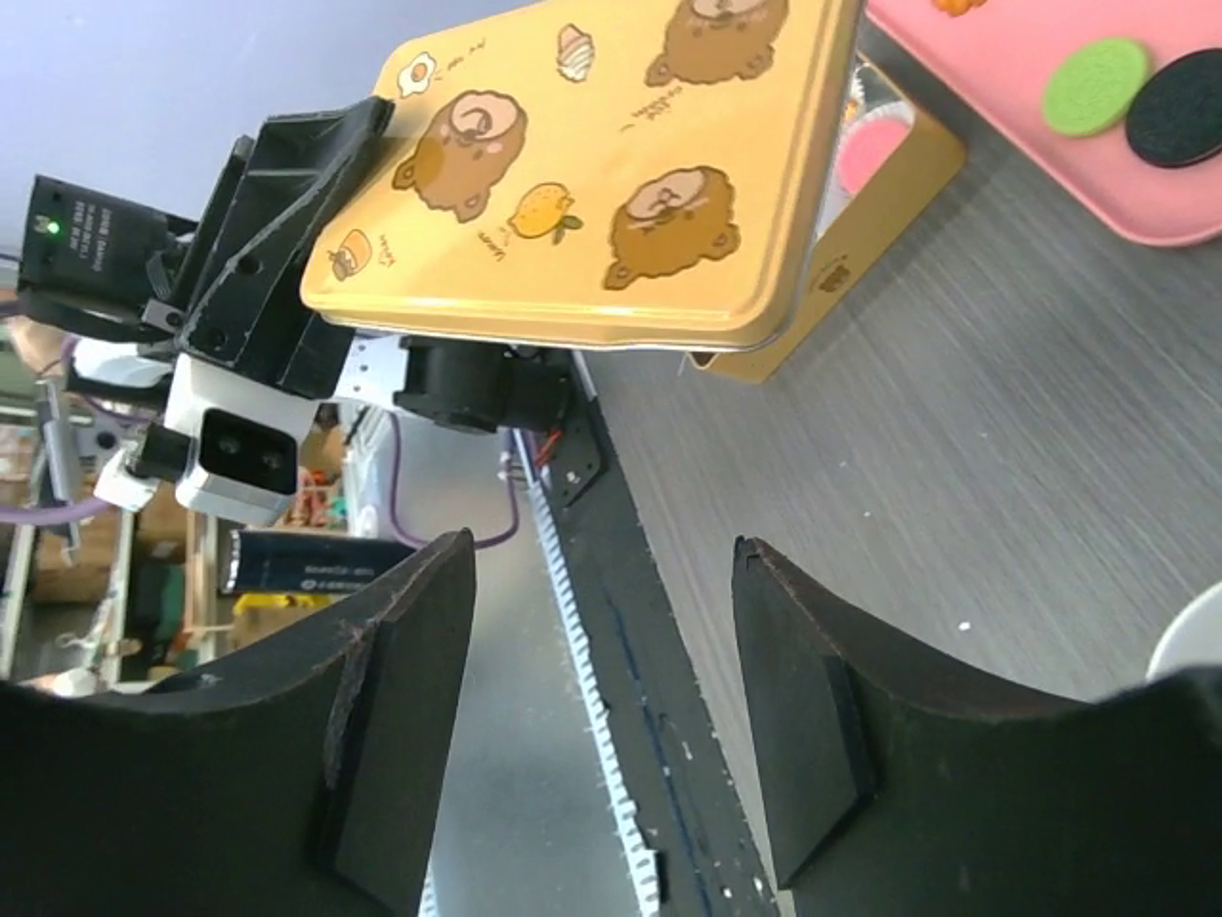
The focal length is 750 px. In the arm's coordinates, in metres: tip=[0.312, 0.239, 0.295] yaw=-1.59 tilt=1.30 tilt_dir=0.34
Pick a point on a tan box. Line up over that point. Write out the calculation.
Tan box: pixel (930, 153)
Spot straight below the gripper: (1120, 602)
Gap right in the image: about -0.043 m
Gap up in the image: about 0.231 m
Image right, in the arm's axes = (cos(yaw), sin(yaw)) = (cos(-1.59), sin(-1.59)) = (-0.019, -1.000)
Image up, in the arm's axes = (-sin(yaw), cos(yaw)) = (1.000, -0.019)
Move = gap right * image right + gap up * image up = -0.043 * (-0.019, -1.000) + 0.231 * (1.000, -0.019) = (0.232, 0.039) m
Goal = tip + move = (0.312, 0.239) + (0.232, 0.039) = (0.544, 0.278) m
Length of the move = sqrt(0.232^2 + 0.039^2) = 0.235 m
Lined up before moving (within 0.02 m)? 0.235 >= 0.02, so no
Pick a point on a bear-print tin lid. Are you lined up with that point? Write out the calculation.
Bear-print tin lid: pixel (600, 176)
Spot straight below the gripper: (1120, 602)
Gap right in the image: about -0.028 m
Gap up in the image: about 0.108 m
Image right, in the arm's axes = (cos(yaw), sin(yaw)) = (cos(-1.59), sin(-1.59)) = (-0.019, -1.000)
Image up, in the arm's axes = (-sin(yaw), cos(yaw)) = (1.000, -0.019)
Move = gap right * image right + gap up * image up = -0.028 * (-0.019, -1.000) + 0.108 * (1.000, -0.019) = (0.109, 0.026) m
Goal = tip + move = (0.312, 0.239) + (0.109, 0.026) = (0.421, 0.265) m
Length of the move = sqrt(0.109^2 + 0.026^2) = 0.112 m
Lined up (within 0.02 m)? 0.112 >= 0.02, so no
